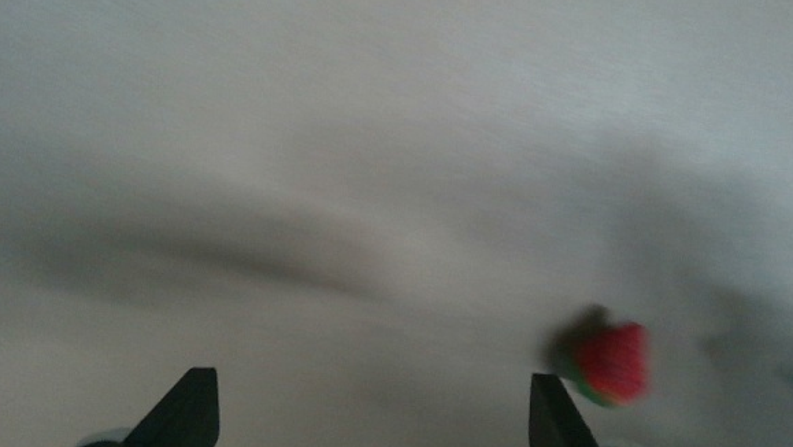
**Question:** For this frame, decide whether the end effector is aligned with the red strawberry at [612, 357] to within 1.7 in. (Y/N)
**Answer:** N

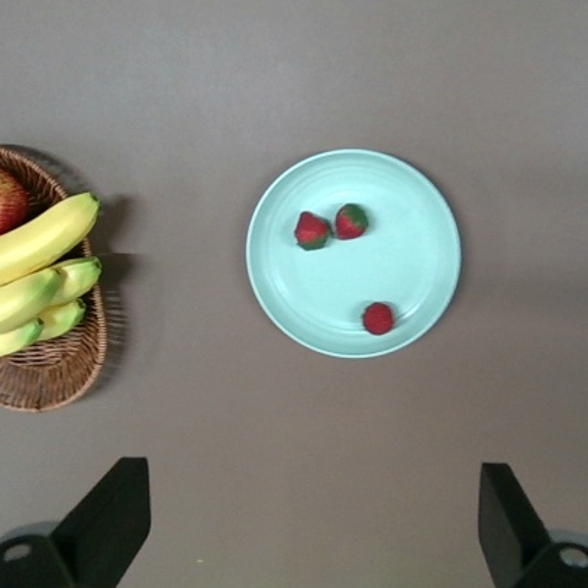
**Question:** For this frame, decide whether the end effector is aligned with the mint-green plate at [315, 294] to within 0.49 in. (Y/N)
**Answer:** N

